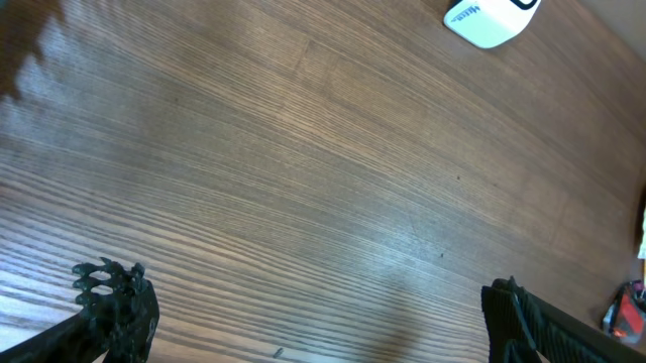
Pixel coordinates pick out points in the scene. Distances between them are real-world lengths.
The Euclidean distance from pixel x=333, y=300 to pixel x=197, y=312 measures 15 centimetres.
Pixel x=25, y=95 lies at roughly 26 centimetres from the camera.
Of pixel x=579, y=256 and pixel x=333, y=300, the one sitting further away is pixel x=579, y=256.
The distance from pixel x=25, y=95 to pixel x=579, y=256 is 76 centimetres.
